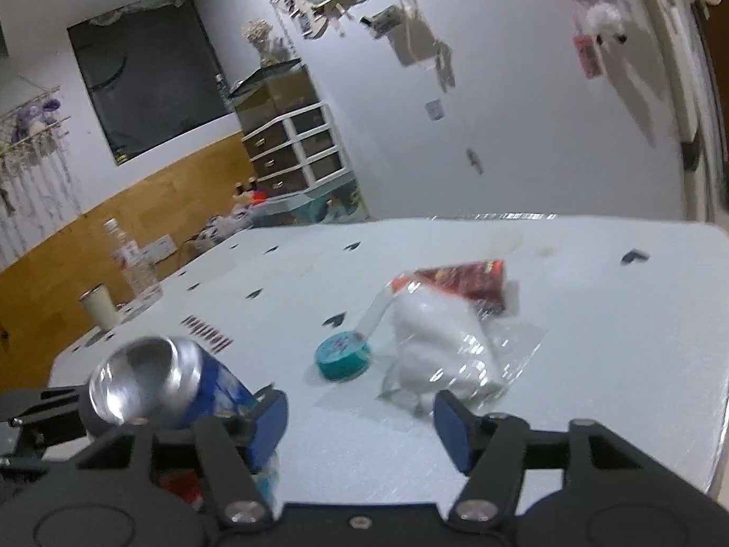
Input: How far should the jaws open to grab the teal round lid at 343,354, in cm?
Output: 4.7 cm
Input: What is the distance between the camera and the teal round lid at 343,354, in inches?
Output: 12.8 in
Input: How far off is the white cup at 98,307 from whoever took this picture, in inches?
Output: 31.0 in
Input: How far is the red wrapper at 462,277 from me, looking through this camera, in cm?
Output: 33.8 cm
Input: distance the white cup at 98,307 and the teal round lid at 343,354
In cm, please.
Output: 77.4 cm
